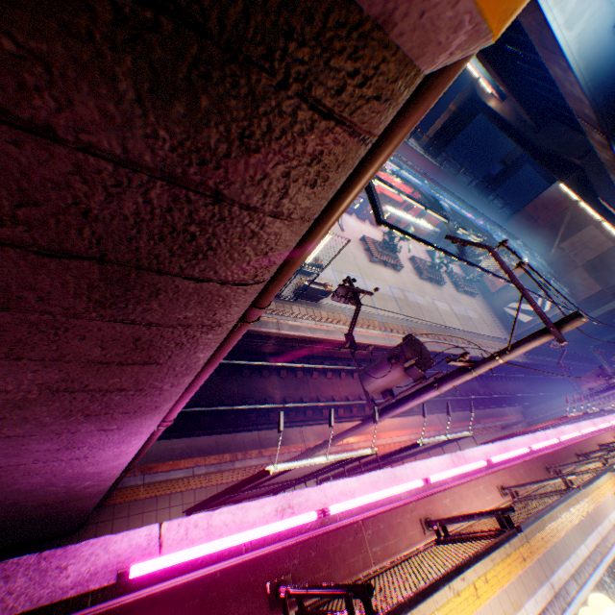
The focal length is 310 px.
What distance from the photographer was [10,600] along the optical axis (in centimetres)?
258

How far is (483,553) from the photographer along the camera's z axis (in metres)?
3.09

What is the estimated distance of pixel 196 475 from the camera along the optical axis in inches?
374

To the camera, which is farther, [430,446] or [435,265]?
[435,265]

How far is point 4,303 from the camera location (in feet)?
3.82

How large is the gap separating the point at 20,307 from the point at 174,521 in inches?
132

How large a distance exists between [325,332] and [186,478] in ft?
32.0

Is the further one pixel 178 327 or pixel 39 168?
pixel 178 327

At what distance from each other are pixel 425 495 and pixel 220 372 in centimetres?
1025

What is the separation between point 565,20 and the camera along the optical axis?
378 inches

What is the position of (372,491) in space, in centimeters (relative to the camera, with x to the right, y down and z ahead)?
(110, 311, 520)

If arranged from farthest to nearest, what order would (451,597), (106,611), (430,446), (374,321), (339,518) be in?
(374,321) → (430,446) → (451,597) → (339,518) → (106,611)

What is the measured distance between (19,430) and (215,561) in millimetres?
2817

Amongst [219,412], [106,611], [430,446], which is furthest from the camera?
[219,412]

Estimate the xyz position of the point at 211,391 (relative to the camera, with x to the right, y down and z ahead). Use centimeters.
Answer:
(-393, 346, 1265)

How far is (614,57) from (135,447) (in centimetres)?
1818

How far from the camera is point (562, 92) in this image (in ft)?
44.7

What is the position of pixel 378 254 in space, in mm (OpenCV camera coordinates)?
(5911, -4463, 25734)

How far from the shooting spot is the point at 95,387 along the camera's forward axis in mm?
1869

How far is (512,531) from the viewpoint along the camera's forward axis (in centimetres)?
353

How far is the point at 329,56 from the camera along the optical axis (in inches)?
30.5

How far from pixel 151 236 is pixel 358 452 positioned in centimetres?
630

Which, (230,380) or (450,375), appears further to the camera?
(230,380)
